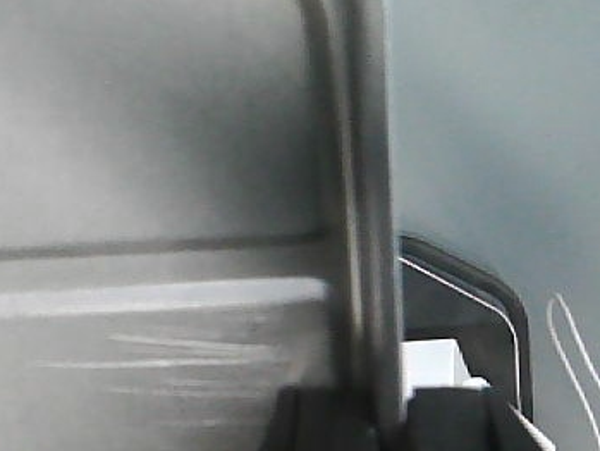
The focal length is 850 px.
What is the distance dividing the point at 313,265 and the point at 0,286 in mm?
45

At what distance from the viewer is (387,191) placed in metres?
0.114

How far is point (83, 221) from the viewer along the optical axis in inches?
4.83

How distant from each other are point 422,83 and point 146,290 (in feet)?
2.972

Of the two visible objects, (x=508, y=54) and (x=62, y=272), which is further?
(x=508, y=54)

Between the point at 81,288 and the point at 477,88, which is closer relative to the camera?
the point at 81,288

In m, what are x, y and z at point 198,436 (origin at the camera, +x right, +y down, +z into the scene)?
(-0.015, 0.033, 0.134)

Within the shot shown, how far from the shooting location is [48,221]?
12.3 cm

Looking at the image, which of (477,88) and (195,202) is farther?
(477,88)

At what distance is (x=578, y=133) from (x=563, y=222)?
104mm

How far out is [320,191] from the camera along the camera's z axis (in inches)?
4.67

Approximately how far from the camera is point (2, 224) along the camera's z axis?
0.125 m

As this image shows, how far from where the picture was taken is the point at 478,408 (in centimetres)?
10.5

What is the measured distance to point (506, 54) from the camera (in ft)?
3.081

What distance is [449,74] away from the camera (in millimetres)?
968

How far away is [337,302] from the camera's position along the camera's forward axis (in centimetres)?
12.3

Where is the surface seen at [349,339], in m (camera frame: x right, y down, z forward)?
(0.007, 0.017, 0.123)

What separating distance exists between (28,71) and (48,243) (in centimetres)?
2.4

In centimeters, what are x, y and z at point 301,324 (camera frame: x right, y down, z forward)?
(0.0, 1.4, 12.4)

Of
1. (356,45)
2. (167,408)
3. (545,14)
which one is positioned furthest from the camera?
(545,14)

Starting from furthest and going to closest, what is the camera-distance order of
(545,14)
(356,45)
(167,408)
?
(545,14)
(167,408)
(356,45)
